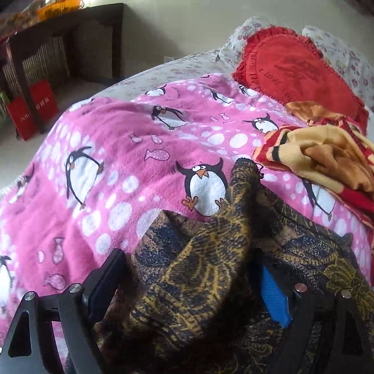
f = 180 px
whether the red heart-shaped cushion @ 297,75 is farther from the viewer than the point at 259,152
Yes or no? Yes.
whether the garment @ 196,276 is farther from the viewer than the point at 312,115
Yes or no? No.
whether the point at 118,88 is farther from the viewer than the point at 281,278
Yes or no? Yes.
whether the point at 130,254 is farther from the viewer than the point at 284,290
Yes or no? Yes.
